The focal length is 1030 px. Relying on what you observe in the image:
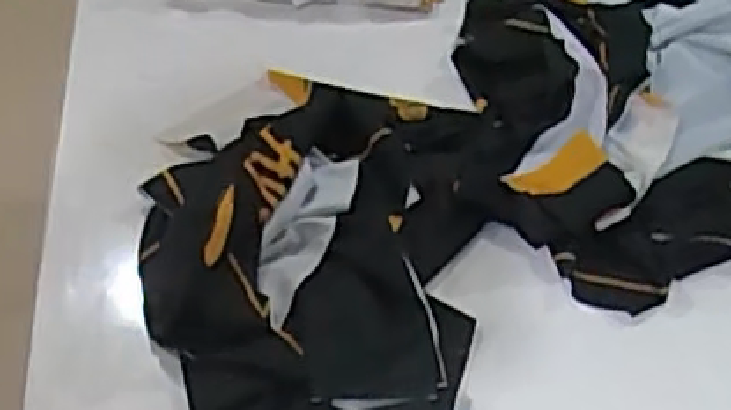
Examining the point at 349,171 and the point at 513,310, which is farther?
the point at 349,171

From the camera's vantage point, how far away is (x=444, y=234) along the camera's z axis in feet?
2.752

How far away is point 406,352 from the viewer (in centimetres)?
73.4

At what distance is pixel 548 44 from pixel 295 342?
1.264 feet

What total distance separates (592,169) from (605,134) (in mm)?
56

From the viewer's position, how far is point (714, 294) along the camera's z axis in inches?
31.35

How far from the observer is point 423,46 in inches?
41.16

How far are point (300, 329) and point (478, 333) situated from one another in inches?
5.16

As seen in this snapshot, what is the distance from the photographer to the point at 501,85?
944 millimetres

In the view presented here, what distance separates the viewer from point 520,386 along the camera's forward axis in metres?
0.721

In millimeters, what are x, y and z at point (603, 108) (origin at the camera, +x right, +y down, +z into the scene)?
(206, -84, 885)

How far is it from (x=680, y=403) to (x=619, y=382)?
4.6cm

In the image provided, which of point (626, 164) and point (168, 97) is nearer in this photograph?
point (626, 164)

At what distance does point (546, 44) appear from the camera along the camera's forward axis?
3.108 feet

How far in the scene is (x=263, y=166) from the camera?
835 millimetres

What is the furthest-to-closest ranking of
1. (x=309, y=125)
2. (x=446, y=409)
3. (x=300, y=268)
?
1. (x=309, y=125)
2. (x=300, y=268)
3. (x=446, y=409)

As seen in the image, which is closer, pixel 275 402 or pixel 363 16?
pixel 275 402

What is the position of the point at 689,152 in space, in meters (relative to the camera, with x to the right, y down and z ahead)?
(0.267, -0.044, 0.832)

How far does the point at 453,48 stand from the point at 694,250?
344mm

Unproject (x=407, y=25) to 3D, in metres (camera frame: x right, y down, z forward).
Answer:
(0.044, -0.185, 1.072)

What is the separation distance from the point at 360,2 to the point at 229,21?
0.452ft

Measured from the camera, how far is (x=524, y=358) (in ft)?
2.448

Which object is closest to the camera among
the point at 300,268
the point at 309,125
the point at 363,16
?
the point at 300,268
